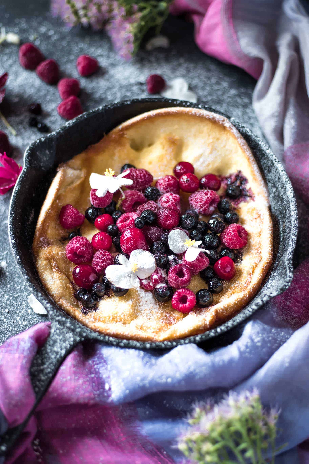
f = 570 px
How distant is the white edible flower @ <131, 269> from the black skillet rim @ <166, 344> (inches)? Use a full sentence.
The black skillet rim @ <166, 344> and the white edible flower @ <131, 269> sit about 2.2 inches from each other.
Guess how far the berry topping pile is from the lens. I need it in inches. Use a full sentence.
Relative to the camera, the berry topping pile sits at a depth of 16.3 inches.
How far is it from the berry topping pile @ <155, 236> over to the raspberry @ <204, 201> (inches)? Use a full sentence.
A straight line from the berry topping pile @ <155, 236> to the raspberry @ <204, 201> would be 1.8 inches long.
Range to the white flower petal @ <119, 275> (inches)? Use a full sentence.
The camera is separated from the white flower petal @ <119, 275> by 15.5 inches.
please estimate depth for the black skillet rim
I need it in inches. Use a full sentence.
The range from the camera to the black skillet rim is 14.8 inches.
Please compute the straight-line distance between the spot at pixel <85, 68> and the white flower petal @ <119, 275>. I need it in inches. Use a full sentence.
The distance of the spot at pixel <85, 68> from the white flower petal @ <119, 275> is about 9.4 inches.
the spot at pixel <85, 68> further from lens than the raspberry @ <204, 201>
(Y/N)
Y
